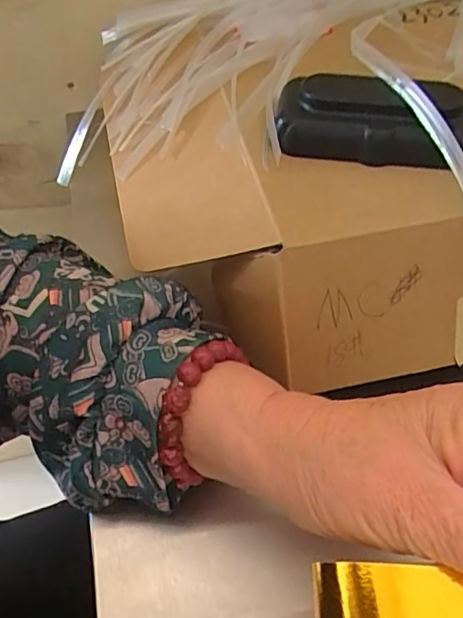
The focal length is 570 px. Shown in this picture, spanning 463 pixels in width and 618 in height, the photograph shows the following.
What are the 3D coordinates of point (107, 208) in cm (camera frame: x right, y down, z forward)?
(-12.1, -9.8, 55.2)

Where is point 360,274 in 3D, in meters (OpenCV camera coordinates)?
(0.063, -0.017, 0.282)

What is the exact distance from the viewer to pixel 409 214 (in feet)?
0.921

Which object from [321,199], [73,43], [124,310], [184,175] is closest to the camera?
[124,310]

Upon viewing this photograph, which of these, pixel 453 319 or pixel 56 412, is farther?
pixel 453 319

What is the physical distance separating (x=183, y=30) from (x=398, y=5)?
0.492 ft

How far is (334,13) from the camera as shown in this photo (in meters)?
0.371

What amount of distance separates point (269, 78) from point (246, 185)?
90 millimetres

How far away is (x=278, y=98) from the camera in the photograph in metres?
0.325

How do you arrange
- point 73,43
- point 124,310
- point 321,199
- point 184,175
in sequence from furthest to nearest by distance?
point 73,43 > point 184,175 > point 321,199 > point 124,310

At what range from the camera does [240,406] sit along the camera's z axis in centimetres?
23.2

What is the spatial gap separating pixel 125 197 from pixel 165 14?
145 mm

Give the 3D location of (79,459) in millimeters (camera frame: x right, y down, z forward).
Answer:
(-69, 68, 259)

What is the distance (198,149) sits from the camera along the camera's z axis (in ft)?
1.049

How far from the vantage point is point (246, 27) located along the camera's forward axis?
36.7 centimetres

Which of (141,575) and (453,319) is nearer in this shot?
(141,575)

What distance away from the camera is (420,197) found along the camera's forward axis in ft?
0.934

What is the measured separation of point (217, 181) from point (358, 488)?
17.2 centimetres

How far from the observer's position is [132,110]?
361 millimetres

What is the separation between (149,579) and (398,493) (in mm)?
139

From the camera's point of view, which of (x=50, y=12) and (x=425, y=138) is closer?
(x=425, y=138)

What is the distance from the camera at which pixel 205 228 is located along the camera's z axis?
0.958ft

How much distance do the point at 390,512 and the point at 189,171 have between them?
20.5 centimetres
